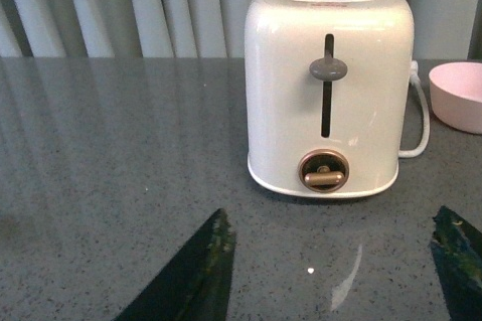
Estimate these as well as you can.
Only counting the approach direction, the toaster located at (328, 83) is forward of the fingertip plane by 0.175m.
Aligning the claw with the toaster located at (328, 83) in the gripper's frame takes 0.019m right and 0.041m down.
